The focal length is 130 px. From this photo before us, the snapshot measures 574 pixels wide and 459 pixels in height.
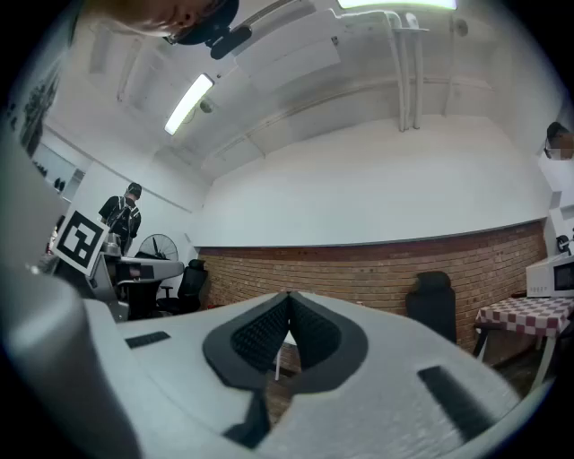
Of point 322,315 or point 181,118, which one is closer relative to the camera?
point 322,315

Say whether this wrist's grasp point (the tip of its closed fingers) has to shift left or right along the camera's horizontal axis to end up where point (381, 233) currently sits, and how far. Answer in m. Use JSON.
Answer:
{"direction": "right", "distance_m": 0.776}

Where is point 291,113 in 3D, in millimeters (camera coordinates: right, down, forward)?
(31, -1553, 1537)

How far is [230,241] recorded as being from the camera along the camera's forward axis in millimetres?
1905

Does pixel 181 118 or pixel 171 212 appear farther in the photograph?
pixel 171 212

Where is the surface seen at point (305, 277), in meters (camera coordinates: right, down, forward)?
(0.170, 0.519, 1.324)

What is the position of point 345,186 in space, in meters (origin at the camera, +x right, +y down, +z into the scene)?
(0.584, -0.407, 1.298)

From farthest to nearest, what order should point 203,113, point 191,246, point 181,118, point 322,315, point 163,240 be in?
point 191,246, point 163,240, point 203,113, point 181,118, point 322,315

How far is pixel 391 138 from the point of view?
1187mm

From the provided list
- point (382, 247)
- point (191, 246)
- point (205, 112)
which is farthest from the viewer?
point (191, 246)

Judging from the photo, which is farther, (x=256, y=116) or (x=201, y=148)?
(x=201, y=148)

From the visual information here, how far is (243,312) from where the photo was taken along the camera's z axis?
0.08 m

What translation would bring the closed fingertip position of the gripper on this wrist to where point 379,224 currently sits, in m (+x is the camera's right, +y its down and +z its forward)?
(0.778, -0.070, 0.914)

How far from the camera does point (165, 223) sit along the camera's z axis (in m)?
2.15

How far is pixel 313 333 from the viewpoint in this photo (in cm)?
7.5

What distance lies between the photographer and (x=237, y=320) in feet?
0.22

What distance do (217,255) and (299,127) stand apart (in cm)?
245.2

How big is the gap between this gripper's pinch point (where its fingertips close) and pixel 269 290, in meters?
1.53

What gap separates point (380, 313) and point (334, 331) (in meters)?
0.03

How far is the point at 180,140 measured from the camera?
2018 mm

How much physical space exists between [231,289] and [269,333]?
2023 mm

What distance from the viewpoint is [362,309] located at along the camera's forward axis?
74 mm

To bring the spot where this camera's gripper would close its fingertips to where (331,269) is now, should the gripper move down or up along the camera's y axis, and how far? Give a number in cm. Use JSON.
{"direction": "down", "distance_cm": 35.8}

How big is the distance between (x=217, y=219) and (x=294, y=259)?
1.70m

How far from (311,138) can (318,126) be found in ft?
0.69

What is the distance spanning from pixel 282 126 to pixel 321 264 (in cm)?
196.0

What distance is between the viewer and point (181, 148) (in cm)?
220.7
